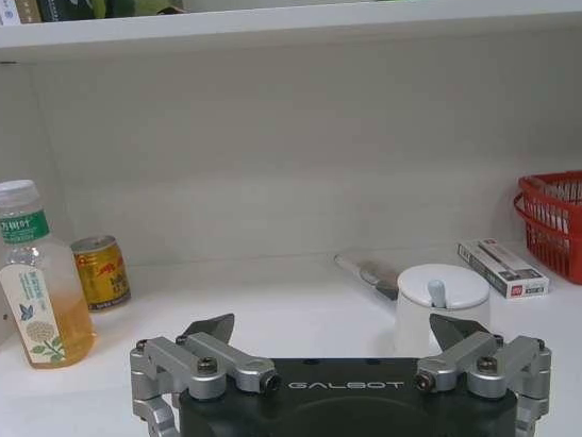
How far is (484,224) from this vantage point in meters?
0.691

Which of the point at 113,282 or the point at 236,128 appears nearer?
the point at 113,282

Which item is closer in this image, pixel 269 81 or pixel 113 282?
pixel 113 282

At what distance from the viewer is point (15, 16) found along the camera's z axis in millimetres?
428

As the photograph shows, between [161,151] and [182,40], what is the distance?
0.260m

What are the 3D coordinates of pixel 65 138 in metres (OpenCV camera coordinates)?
(-0.345, -0.122, 0.657)

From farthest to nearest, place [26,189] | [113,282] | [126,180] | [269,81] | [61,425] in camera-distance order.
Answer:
1. [126,180]
2. [269,81]
3. [113,282]
4. [26,189]
5. [61,425]

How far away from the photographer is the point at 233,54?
0.613 metres

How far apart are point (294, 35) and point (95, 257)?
37.3cm

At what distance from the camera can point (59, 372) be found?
0.465 meters

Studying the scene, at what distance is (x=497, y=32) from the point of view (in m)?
0.560

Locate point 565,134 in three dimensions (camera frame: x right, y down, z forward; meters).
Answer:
(0.435, -0.133, 0.640)

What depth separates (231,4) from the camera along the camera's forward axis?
1.939 feet

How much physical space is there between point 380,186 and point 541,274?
264 millimetres

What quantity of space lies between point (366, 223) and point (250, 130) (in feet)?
0.791

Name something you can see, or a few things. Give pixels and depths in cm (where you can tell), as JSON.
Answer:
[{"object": "small box", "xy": [502, 269], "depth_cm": 55.6}, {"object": "white lidded mug", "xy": [441, 305]}, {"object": "juice bottle", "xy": [32, 285], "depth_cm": 43.6}]

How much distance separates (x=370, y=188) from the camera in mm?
674

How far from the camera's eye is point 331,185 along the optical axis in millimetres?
674
